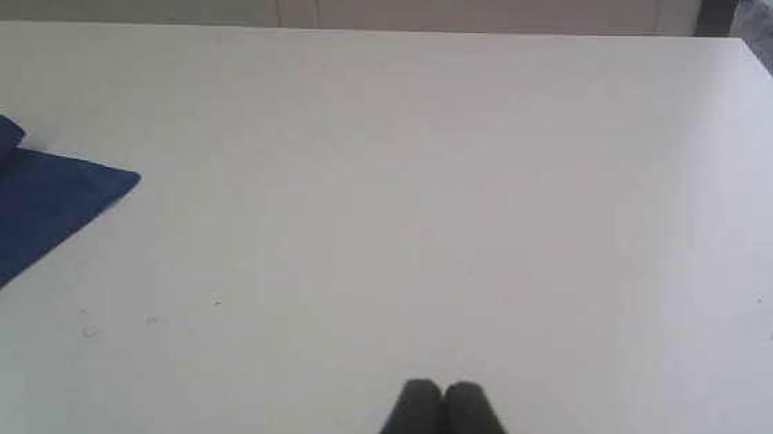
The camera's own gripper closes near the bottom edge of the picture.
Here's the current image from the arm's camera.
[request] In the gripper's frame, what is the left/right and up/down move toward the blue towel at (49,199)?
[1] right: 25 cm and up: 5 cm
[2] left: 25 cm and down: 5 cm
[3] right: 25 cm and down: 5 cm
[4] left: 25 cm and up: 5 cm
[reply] 2
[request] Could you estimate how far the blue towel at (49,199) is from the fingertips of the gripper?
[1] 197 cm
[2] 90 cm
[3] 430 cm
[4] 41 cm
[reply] 4
